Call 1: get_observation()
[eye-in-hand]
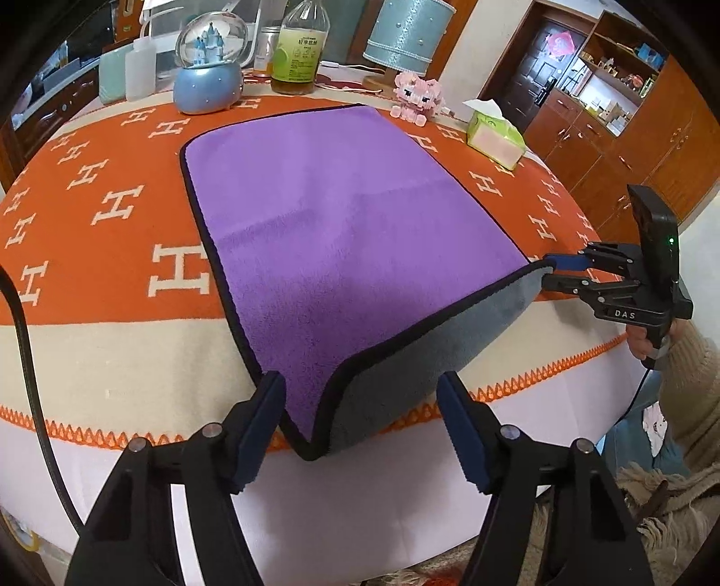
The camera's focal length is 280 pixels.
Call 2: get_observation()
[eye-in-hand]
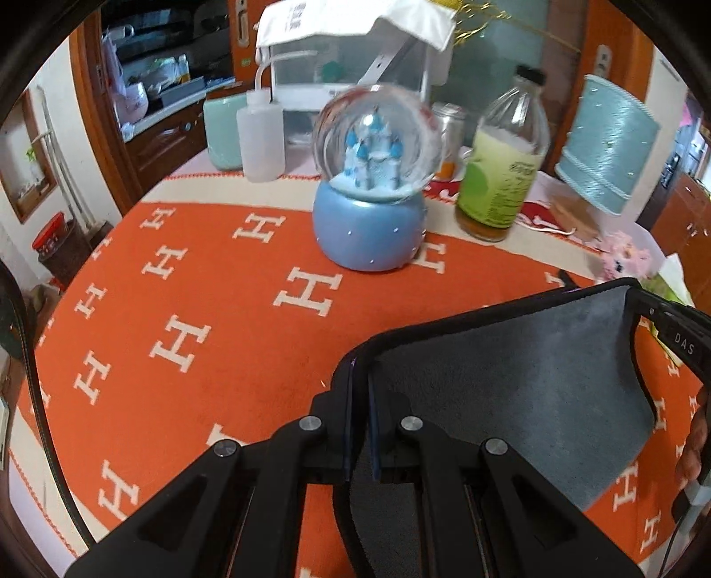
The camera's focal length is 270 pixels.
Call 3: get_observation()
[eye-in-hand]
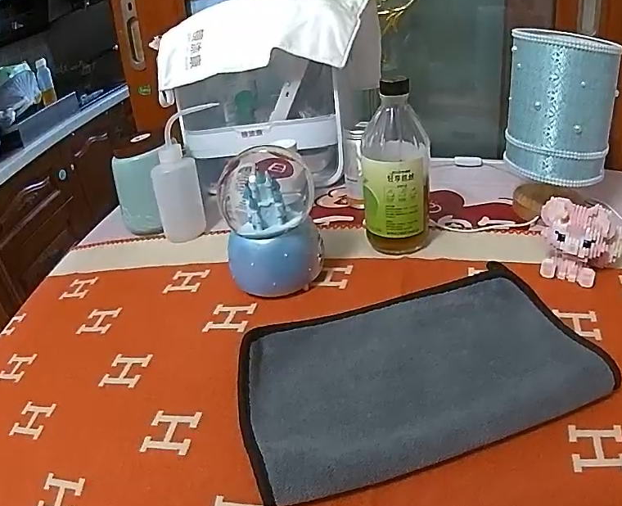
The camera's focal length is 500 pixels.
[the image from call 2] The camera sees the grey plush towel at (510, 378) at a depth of 17 cm.
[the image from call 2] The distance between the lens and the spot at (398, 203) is 19 cm.
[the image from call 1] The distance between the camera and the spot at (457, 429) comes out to 9 cm.
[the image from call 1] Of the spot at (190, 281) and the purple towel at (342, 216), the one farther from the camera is the purple towel at (342, 216).
